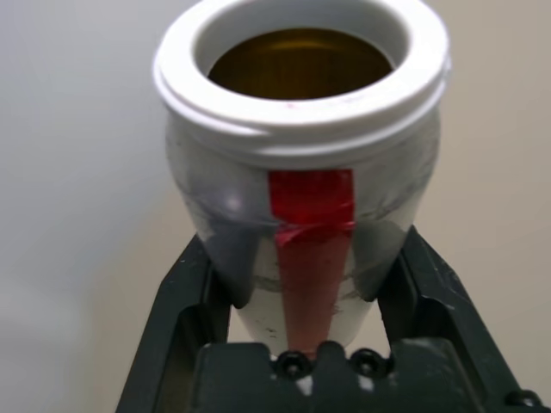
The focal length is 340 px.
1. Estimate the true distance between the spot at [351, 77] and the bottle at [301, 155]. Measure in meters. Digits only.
0.038
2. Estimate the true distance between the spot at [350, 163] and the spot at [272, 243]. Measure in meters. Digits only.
0.020
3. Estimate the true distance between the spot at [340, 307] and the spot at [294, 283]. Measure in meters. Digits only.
0.019
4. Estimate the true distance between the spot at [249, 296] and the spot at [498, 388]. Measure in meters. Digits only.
0.052
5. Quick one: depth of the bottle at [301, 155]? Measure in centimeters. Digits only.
4.8
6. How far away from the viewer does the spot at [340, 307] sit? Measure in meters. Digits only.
0.083
